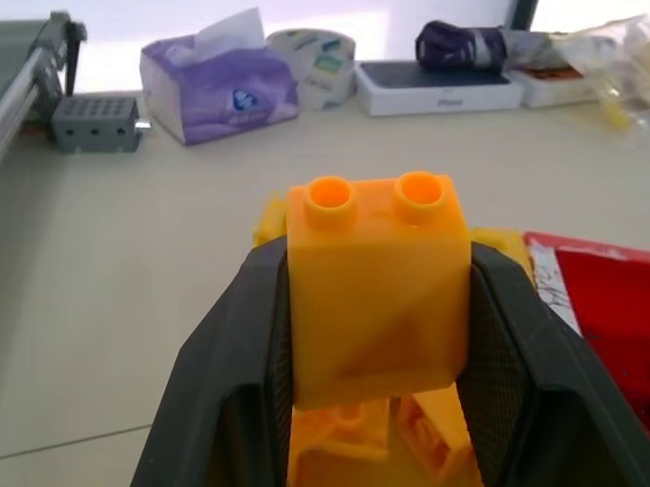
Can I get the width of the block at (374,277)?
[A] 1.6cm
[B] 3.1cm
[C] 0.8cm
[B]
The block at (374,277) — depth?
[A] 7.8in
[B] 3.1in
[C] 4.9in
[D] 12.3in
[B]
